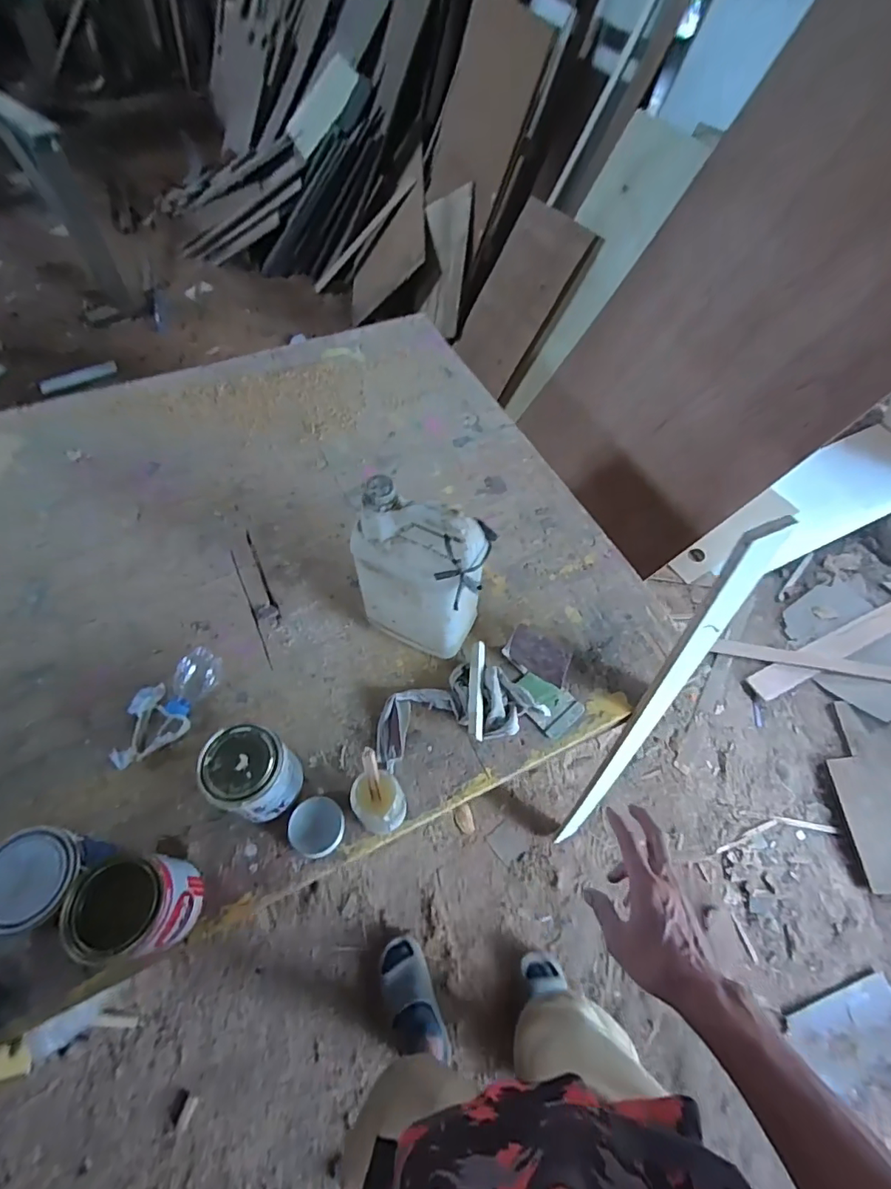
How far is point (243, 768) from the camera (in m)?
0.647
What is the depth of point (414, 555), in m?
0.691
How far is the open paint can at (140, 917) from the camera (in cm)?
61.3
